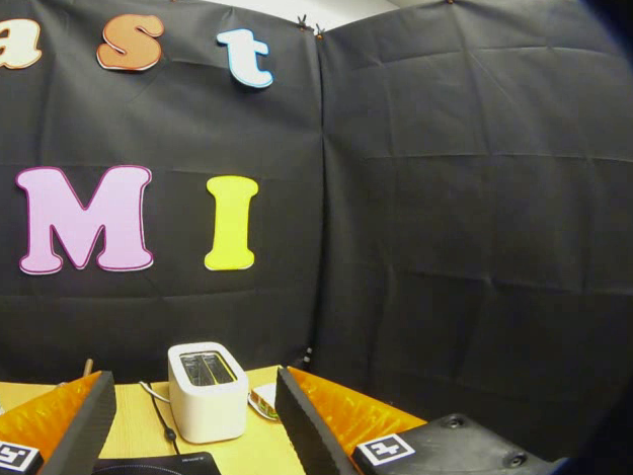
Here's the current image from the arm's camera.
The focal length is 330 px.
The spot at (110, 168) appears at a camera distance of 27 in.
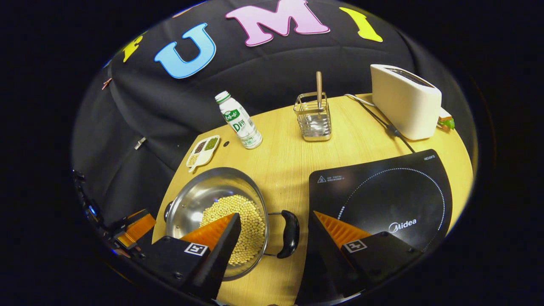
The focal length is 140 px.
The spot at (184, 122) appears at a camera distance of 24 in.
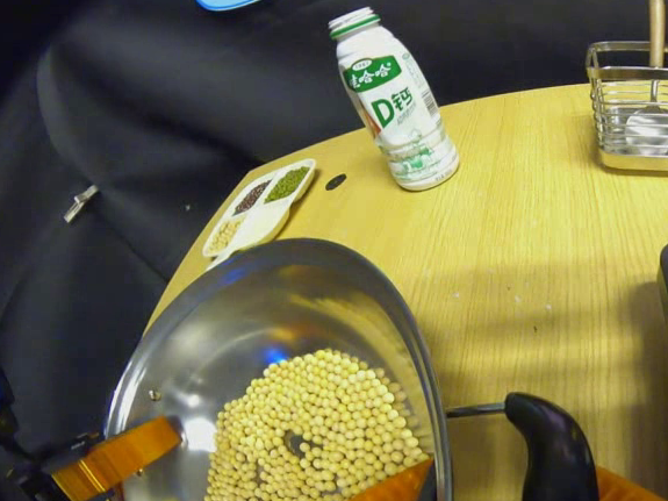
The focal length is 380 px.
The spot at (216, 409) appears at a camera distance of 10 in.
